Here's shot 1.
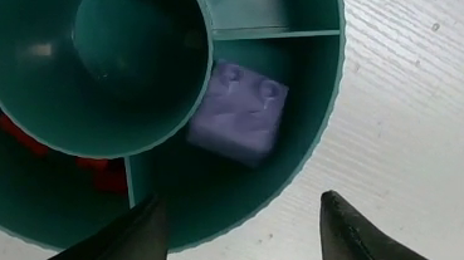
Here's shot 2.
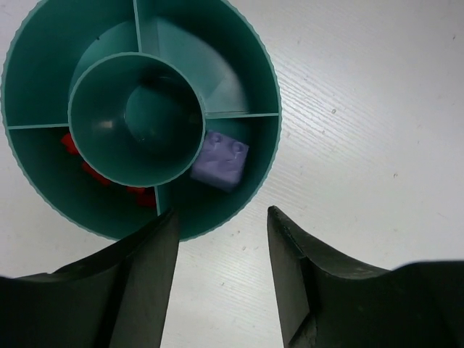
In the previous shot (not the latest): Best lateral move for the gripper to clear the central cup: right.
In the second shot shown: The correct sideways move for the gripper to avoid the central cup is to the right.
